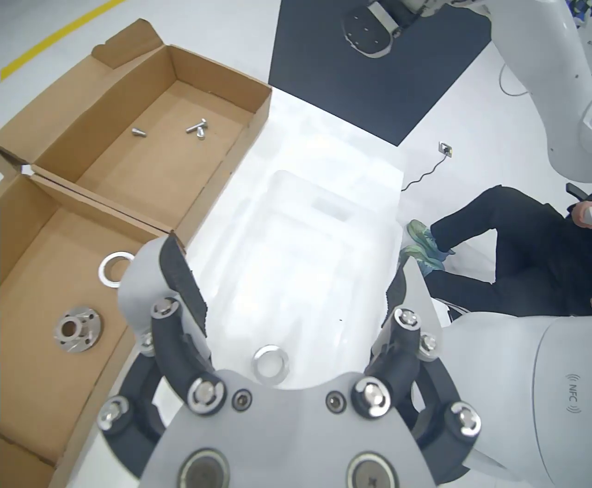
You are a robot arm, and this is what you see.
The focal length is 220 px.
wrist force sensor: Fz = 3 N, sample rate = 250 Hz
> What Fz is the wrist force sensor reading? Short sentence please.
The wrist force sensor reads an Fz of 3 N.
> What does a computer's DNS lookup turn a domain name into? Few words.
An IP address
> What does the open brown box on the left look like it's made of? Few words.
Brown cardboard
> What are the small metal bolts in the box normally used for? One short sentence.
They are used to fasten parts together.
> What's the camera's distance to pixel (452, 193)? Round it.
about 157 centimeters
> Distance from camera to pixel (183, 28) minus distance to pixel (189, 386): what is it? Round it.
about 149 centimeters
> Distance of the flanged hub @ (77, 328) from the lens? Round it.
about 25 centimeters
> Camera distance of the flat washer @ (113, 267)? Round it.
about 30 centimeters
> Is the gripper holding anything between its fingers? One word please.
No
